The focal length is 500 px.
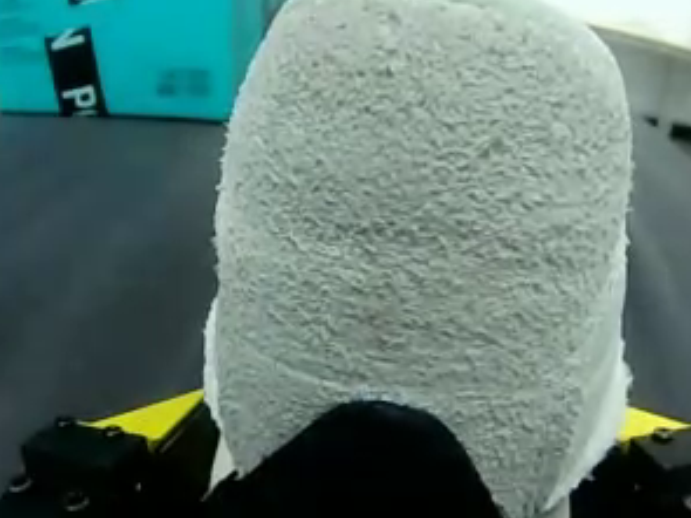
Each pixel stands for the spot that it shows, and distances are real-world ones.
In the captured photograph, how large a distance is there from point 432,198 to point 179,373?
12.3cm

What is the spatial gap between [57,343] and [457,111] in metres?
0.166

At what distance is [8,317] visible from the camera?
6.58 inches

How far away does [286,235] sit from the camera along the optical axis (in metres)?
0.066

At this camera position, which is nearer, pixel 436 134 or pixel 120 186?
pixel 436 134

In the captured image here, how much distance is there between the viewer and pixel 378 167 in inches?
2.41

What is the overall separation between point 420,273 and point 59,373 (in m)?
0.144

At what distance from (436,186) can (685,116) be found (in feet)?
12.328

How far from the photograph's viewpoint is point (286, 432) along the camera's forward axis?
0.070m

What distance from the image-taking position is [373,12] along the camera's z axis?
58 millimetres

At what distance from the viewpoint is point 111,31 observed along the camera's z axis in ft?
1.085

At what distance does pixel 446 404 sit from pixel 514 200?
29 mm

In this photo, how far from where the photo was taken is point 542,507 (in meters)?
0.068

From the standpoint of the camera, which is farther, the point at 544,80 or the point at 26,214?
the point at 26,214

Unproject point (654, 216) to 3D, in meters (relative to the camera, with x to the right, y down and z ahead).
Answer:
(0.189, -0.023, 0.260)

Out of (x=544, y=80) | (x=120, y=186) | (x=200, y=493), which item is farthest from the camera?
(x=120, y=186)

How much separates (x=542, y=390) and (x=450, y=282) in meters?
0.021

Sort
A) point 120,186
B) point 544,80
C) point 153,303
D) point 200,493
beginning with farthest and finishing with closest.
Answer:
point 120,186 > point 153,303 > point 200,493 > point 544,80

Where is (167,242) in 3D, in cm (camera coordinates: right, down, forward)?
(-8.3, -0.6, 22.0)

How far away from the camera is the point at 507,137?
58 mm

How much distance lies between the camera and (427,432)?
0.063m

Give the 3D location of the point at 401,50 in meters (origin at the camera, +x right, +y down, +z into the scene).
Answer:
(0.007, -0.026, 0.058)

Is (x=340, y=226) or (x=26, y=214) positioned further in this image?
(x=26, y=214)
